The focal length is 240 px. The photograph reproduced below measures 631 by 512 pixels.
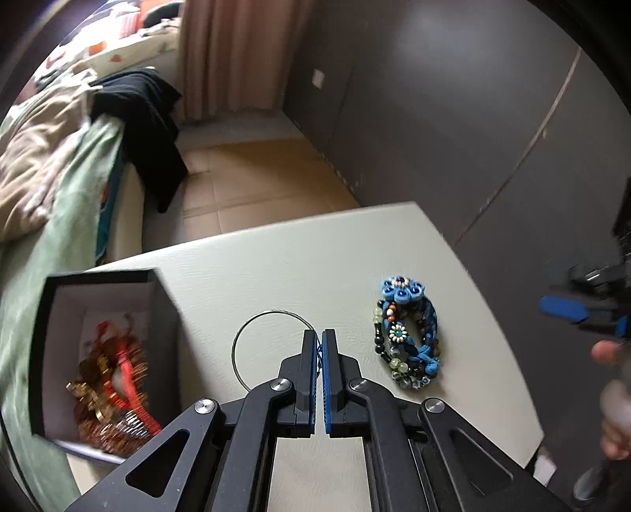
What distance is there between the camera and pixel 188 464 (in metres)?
0.040

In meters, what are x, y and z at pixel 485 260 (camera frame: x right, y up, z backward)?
(0.444, 0.037, -0.532)

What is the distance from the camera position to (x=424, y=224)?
0.279m

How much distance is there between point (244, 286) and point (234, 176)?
901 millimetres

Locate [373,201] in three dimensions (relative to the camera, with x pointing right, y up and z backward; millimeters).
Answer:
(216, 281, -896)

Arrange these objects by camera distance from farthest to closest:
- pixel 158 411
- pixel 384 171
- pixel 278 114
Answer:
pixel 278 114 > pixel 384 171 > pixel 158 411

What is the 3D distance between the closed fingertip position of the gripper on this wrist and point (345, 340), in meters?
0.060

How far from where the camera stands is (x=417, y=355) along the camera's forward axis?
0.580 ft

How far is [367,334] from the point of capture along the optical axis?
190 millimetres

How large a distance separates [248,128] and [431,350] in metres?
1.446

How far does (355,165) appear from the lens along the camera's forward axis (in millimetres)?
928

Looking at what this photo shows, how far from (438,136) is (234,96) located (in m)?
1.219

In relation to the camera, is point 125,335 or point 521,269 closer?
point 125,335

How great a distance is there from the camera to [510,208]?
1.399ft

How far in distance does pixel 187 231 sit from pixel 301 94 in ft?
3.365

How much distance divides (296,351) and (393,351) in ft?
0.246

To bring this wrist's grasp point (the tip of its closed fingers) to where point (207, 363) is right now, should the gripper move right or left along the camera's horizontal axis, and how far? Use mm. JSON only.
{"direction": "left", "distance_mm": 78}

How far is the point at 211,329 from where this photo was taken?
0.166 meters

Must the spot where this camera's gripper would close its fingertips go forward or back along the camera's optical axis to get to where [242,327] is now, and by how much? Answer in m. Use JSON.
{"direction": "forward", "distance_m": 0.043}

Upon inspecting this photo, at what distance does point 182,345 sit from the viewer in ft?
0.504

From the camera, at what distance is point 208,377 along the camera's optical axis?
0.482 ft

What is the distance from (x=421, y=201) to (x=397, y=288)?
0.601 meters

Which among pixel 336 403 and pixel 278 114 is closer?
pixel 336 403

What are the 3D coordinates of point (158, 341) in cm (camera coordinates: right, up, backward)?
(-9.0, -3.9, -11.3)

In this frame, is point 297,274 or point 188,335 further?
point 297,274

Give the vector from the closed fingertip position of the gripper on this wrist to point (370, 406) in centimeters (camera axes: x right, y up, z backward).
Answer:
(1.7, -0.6, 6.5)

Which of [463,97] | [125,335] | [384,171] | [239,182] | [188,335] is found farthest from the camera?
[239,182]
